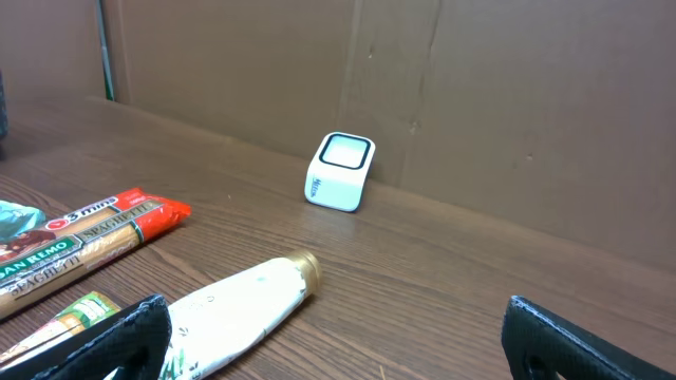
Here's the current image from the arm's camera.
[request] Teleop check — nudging the hand 80 millimetres forward, would it still be short of the quick-cook pasta packet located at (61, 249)?
[reply] yes
[request] Identify whether the quick-cook pasta packet is left or right of the gripper in the image.
[reply] left
